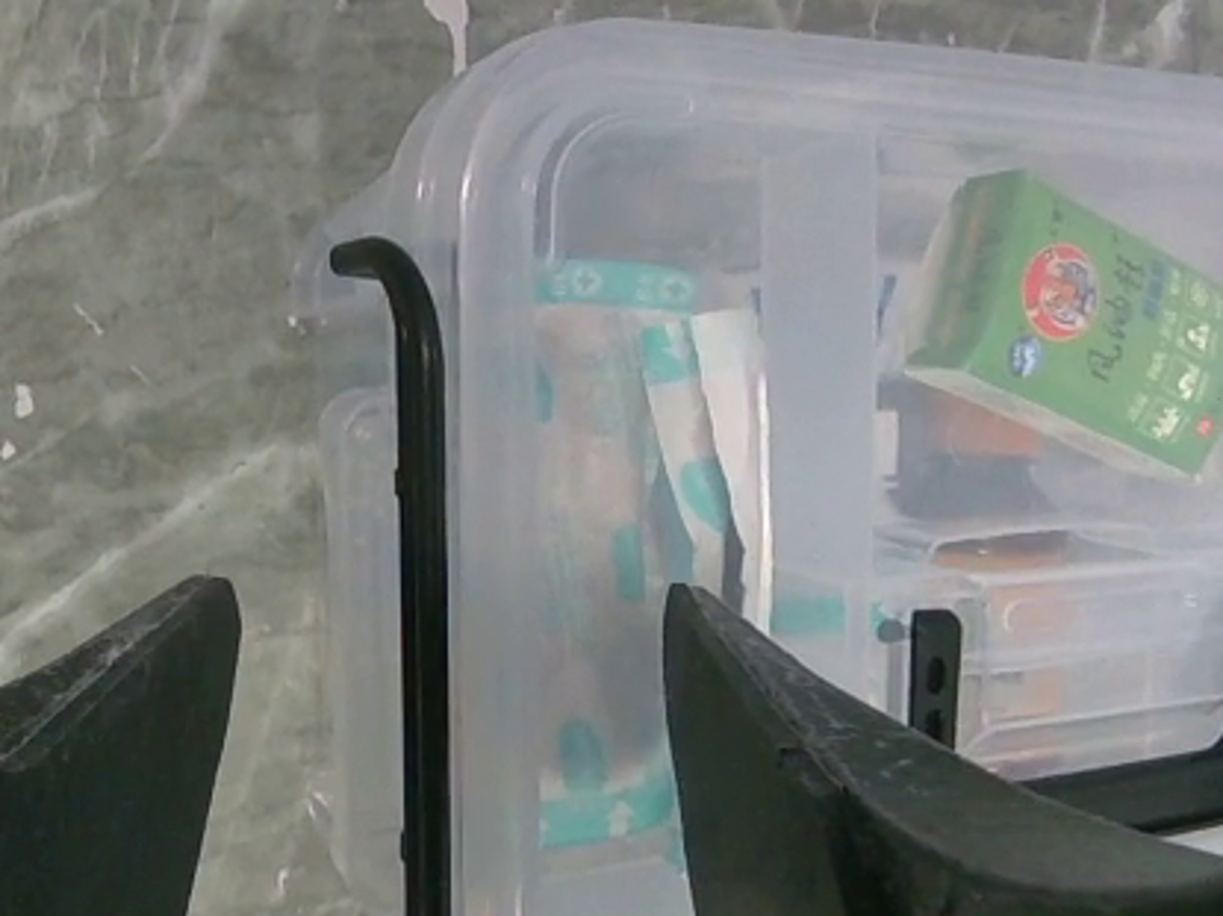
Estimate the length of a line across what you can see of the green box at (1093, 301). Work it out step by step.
Real size ≈ 3.5 cm
Edge pixels: (1039, 428), (1124, 231)
Size in the image = √((1124 − 1039)² + (428 − 231)²) = 215 px
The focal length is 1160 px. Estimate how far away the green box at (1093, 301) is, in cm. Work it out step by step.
Depth = focal length × real size ÷ size in the image = 1160 × 3.5 ÷ 215 = 18.9 cm
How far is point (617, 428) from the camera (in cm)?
15.3
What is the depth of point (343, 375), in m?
0.269
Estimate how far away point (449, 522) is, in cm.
14.5
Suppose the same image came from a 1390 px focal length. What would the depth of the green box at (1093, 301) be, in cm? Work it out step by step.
Depth = focal length × real size ÷ size in the image = 1390 × 3.5 ÷ 215 = 22.6 cm
